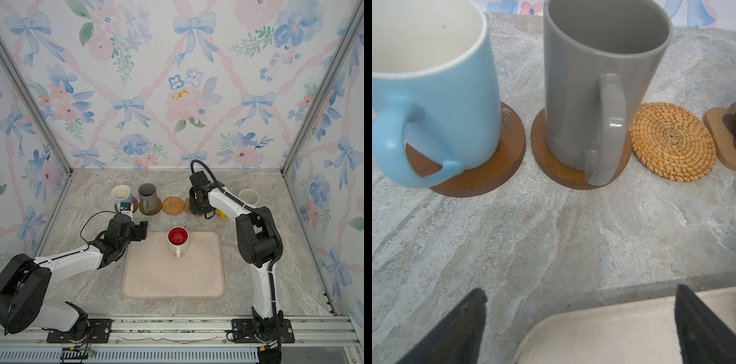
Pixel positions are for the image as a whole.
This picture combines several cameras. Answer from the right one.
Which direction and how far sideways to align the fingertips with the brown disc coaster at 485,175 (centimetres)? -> 8.0 centimetres to the left.
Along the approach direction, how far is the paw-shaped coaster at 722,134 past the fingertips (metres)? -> Around 0.197 metres.
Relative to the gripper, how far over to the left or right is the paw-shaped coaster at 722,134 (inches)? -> 7.2 inches to the right.
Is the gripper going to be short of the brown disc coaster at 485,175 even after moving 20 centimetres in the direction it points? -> No.
